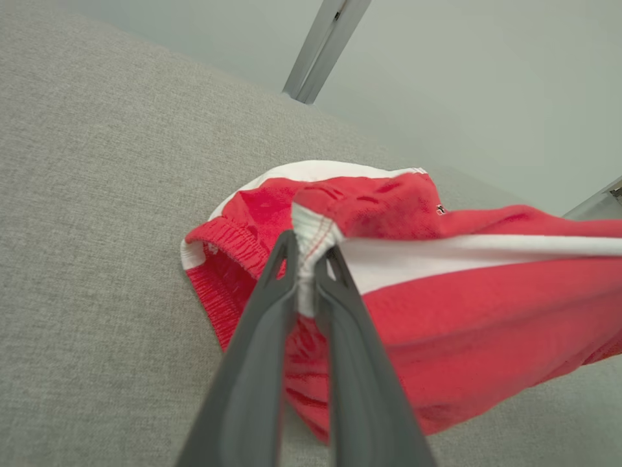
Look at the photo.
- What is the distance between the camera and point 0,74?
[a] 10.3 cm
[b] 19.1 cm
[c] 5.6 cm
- [b]
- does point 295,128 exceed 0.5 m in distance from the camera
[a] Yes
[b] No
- [b]
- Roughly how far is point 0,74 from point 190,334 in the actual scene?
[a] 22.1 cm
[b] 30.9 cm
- [a]
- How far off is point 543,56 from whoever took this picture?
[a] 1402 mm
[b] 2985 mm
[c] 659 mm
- [c]
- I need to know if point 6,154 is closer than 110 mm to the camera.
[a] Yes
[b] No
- [b]
